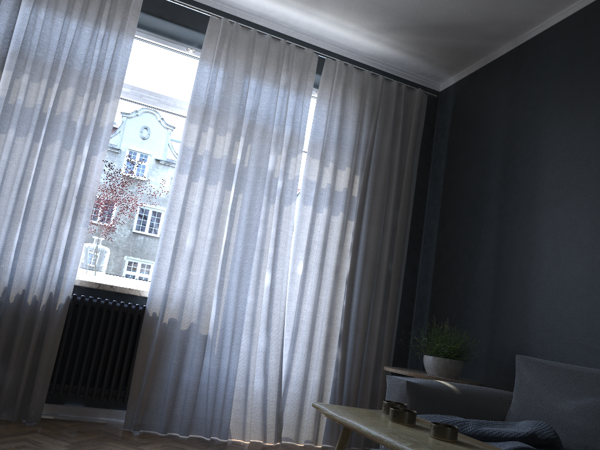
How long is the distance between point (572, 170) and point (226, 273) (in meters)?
2.19

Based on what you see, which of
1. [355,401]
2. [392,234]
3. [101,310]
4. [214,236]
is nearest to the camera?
[101,310]

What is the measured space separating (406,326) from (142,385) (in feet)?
6.73

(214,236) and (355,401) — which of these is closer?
(214,236)

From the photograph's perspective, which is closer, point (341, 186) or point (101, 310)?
point (101, 310)

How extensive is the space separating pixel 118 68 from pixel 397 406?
110 inches

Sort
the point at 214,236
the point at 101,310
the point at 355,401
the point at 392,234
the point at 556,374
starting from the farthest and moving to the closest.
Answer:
the point at 392,234 → the point at 355,401 → the point at 214,236 → the point at 101,310 → the point at 556,374

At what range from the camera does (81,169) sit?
3200mm

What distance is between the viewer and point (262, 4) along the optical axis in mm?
3774

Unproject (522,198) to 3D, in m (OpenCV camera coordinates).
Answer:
(1.43, -0.22, 3.33)

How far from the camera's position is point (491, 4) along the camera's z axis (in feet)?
11.1

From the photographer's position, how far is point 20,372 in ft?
9.61

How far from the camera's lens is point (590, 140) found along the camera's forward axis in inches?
116

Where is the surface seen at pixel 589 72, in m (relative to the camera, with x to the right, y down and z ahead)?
(1.70, -0.95, 3.05)

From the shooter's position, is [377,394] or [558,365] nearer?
[558,365]

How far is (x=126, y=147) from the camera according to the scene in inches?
145

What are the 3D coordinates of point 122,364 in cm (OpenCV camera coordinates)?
(-109, 81, 321)

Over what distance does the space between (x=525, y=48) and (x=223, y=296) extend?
8.80 feet

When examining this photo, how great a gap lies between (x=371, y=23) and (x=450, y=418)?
2.76 meters

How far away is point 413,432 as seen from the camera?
1247mm

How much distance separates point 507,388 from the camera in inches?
122

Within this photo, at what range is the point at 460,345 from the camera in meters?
3.24

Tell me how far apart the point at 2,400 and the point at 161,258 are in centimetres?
116
